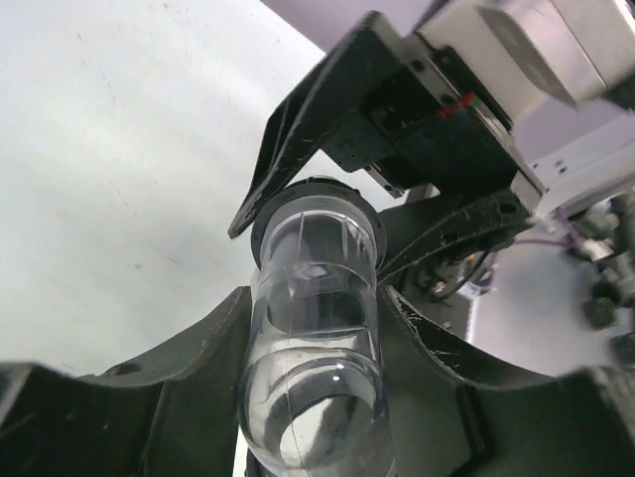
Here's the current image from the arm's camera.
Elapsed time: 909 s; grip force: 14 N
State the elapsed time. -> 909 s
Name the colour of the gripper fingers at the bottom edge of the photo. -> Black or dark grey.
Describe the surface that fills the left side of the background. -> It is a plain, white, smooth-looking surface.
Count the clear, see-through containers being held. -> There is one clear container.
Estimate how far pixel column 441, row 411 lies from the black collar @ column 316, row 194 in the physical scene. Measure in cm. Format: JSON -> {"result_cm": 11.3}
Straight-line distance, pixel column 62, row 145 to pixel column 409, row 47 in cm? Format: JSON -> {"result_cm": 39.6}
